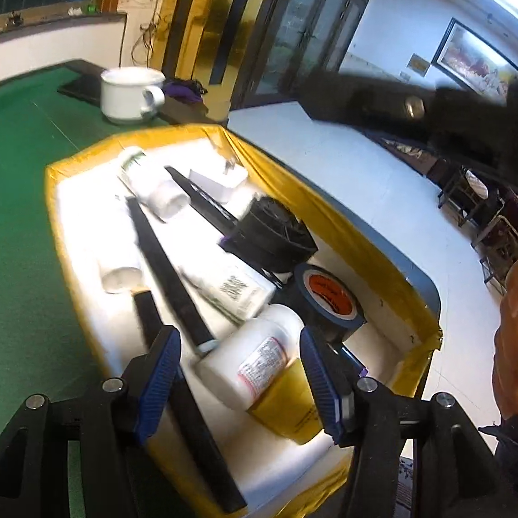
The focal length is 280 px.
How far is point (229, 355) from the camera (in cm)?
13.1
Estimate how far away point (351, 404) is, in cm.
7.0
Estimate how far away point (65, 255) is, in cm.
14.0
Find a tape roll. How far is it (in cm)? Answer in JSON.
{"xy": [314, 292], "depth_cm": 17.8}
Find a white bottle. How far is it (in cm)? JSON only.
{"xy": [239, 370], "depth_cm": 12.6}
